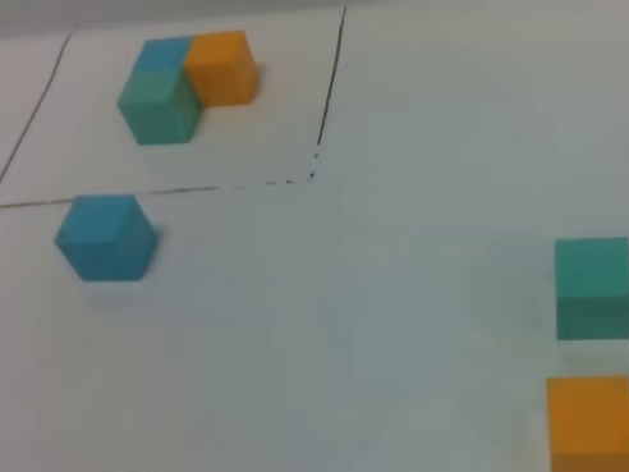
1. After rotating the image 180 degrees, does the teal block at (160, 108) appear to the left of the teal cube at (595, 267)?
No
2. Is the right half of the image free of the teal block at (160, 108)?
Yes
3. If the orange cube at (595, 434) were put where the sky blue block at (160, 54) is and the sky blue block at (160, 54) where the orange cube at (595, 434) is, would the sky blue block at (160, 54) be moving toward the camera?
Yes
4. Would a block dropped immediately to the image-left of the teal cube at (595, 267) crowd the space between the teal cube at (595, 267) and the sky blue block at (160, 54)?
Yes
5. With x increasing to the right across the image, is the x-coordinate of the orange cube at (595, 434) less than that of the sky blue block at (160, 54)?
No
